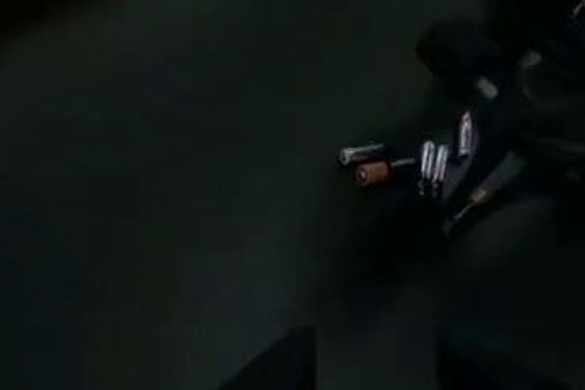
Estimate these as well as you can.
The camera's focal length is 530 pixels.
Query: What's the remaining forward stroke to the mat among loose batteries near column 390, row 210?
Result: Approximately 10.2 in.
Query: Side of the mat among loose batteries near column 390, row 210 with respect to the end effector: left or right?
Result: Right.
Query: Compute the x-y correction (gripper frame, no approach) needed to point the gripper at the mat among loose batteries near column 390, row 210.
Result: 1.3 in right / 1.5 in down.
